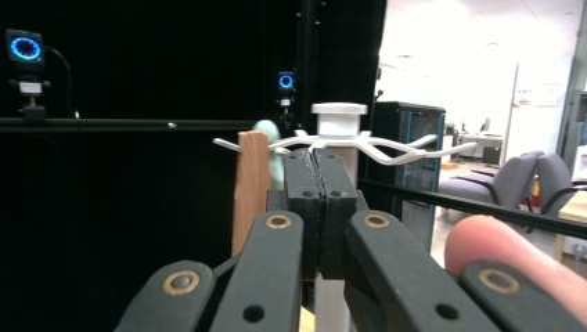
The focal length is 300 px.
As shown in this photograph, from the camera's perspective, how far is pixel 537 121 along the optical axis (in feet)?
11.823

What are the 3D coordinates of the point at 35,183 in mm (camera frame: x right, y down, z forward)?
(-771, 53, 894)

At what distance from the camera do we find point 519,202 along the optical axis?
3.027m

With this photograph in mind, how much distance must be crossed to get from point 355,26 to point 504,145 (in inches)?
140.26

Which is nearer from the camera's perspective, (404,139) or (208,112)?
(208,112)

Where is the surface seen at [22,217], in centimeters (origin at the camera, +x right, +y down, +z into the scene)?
(-80.3, 15.6, 89.0)

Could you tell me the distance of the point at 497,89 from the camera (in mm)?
3827

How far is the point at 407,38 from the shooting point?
4.360 metres

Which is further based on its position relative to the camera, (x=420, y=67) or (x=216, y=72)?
(x=420, y=67)

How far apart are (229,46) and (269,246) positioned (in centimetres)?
128.9

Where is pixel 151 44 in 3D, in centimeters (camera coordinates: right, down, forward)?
(-48.3, -41.4, 102.5)

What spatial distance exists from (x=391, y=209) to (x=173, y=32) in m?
1.203

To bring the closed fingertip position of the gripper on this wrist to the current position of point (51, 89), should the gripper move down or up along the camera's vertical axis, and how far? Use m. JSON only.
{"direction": "up", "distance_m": 0.227}

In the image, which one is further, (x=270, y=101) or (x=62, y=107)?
(x=270, y=101)

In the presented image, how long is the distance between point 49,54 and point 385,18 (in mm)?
1198

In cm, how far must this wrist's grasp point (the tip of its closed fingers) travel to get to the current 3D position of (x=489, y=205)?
107.4

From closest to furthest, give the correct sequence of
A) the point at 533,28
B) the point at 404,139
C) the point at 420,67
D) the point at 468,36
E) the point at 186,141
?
the point at 186,141, the point at 404,139, the point at 533,28, the point at 468,36, the point at 420,67

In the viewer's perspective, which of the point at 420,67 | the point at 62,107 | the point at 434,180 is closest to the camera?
the point at 62,107

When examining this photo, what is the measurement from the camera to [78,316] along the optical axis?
1.018 meters

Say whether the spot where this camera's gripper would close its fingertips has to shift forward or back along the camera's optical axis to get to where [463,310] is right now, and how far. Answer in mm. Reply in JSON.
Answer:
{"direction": "back", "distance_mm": 64}

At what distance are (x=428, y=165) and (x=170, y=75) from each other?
4.702 feet

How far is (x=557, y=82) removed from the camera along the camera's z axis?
3471 mm

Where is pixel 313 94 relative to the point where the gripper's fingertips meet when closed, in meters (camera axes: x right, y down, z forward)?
(0.093, -0.349, 1.341)

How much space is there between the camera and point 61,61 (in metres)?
0.865

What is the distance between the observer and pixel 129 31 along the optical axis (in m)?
0.973

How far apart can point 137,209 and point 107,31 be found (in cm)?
60.3

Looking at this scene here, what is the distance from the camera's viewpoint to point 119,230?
1.063 meters
